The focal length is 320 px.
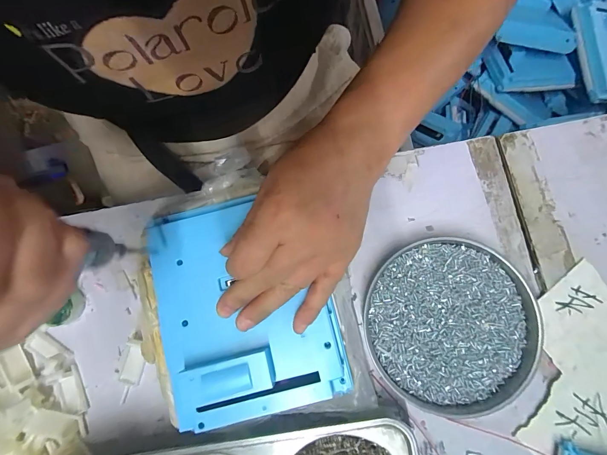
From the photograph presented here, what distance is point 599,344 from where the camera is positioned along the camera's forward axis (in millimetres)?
266

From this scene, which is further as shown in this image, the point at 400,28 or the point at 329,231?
the point at 400,28

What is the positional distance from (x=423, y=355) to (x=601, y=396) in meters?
0.143

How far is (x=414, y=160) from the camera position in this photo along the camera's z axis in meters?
0.307

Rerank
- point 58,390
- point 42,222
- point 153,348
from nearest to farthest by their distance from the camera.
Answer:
point 42,222 < point 153,348 < point 58,390

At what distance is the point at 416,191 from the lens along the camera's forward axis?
0.301 meters

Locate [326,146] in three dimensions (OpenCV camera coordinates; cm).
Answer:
(1.4, -5.1, 20.4)

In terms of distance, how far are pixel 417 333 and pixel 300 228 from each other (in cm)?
15.9

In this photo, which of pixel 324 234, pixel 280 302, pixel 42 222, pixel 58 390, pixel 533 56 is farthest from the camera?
pixel 533 56

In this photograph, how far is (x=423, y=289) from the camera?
278 millimetres

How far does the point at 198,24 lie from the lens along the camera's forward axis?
0.188 m

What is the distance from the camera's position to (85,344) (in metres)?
0.291

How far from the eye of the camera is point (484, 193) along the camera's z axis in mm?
300

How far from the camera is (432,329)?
0.896 feet

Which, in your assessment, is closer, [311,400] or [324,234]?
[324,234]

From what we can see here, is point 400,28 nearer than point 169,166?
Yes

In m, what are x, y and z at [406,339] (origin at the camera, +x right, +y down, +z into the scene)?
(0.087, 0.095, 0.271)

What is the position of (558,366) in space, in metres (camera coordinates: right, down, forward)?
(0.211, 0.115, 0.267)

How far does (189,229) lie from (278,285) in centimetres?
8.9

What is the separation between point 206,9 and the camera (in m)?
0.181

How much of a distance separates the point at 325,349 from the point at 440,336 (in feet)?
0.359

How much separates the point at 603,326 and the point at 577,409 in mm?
71

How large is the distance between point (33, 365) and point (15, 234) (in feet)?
0.832
